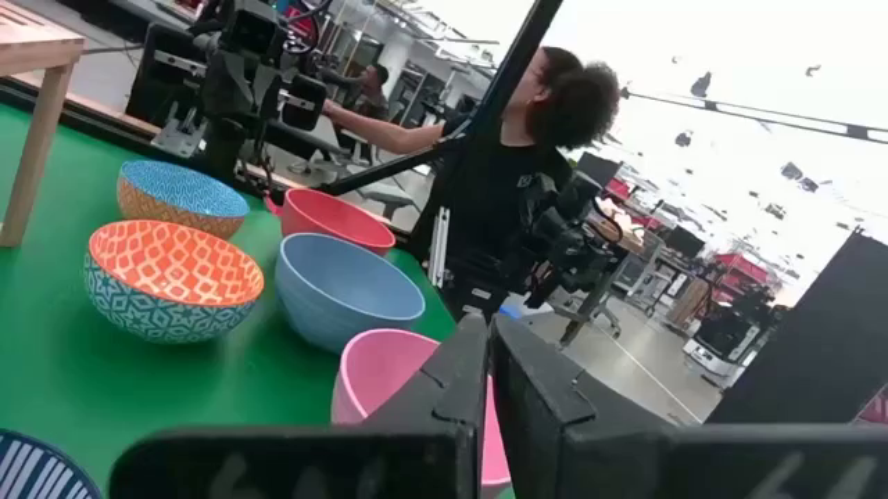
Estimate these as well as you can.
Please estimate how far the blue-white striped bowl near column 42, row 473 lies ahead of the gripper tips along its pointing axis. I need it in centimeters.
3.6 cm
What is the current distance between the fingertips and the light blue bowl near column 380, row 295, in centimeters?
40.7 cm
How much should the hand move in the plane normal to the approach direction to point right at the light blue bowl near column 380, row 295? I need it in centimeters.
left 8.7 cm / down 16.2 cm
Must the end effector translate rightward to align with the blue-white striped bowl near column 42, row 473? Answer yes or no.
no
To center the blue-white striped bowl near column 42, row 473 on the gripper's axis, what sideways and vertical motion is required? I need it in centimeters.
left 16.7 cm / down 8.4 cm
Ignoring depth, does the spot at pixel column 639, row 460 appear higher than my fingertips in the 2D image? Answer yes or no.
no
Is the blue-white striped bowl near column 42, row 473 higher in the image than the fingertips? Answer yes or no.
no
